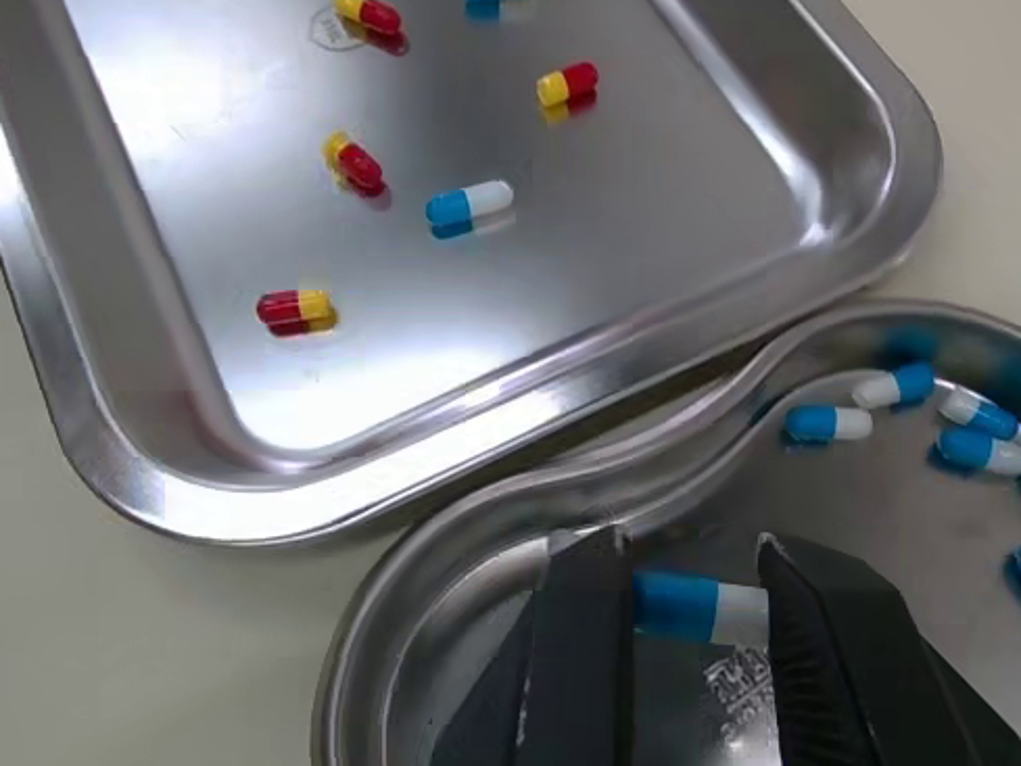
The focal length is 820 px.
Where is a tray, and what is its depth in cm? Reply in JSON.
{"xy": [746, 176], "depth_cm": 22.9}
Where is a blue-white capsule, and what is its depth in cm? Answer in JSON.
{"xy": [681, 606], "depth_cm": 10.2}
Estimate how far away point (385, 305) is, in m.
0.207
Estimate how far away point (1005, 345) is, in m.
0.184
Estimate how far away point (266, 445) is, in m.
0.187
